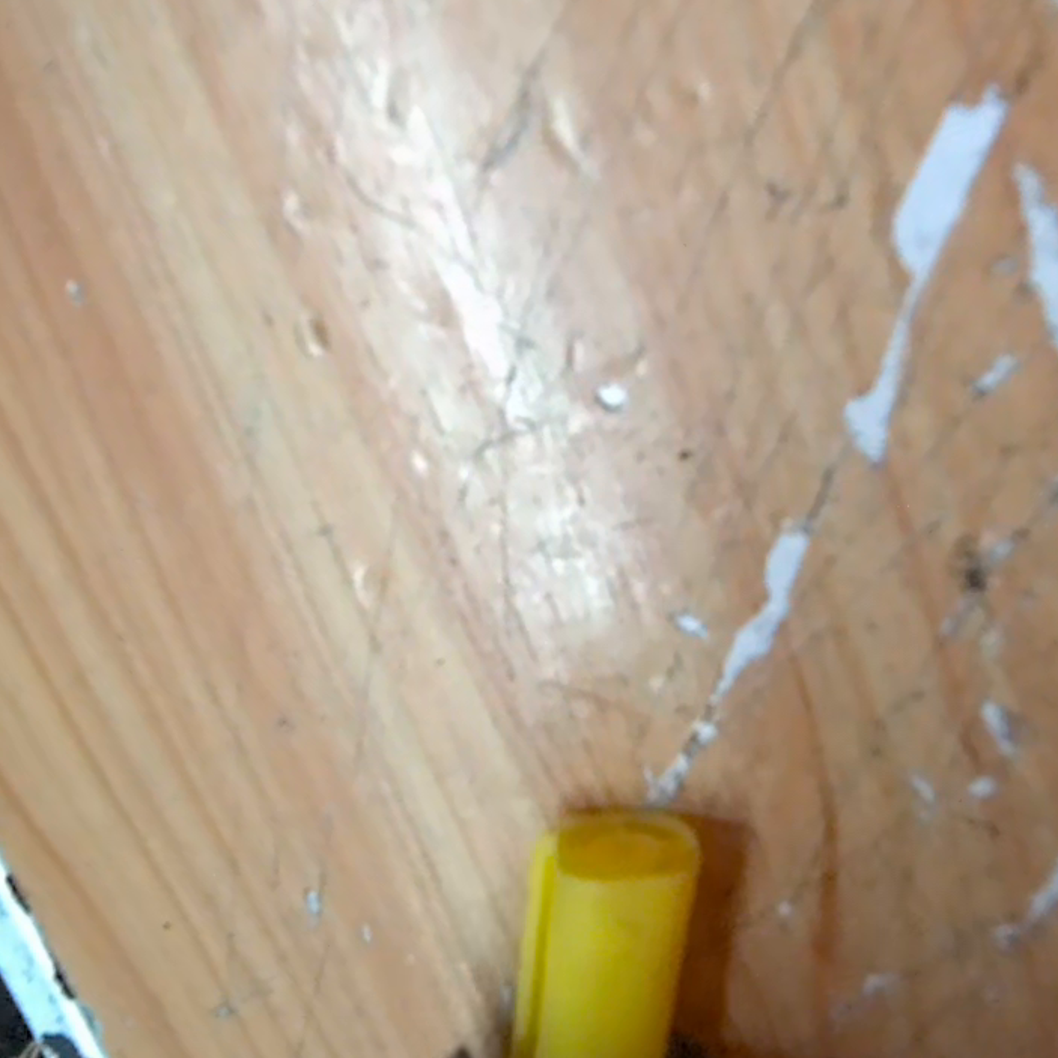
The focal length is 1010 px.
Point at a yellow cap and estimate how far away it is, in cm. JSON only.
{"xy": [611, 893], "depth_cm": 8.1}
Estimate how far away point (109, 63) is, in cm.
8.4
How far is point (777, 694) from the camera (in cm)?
8.2
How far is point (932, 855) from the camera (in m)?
0.081
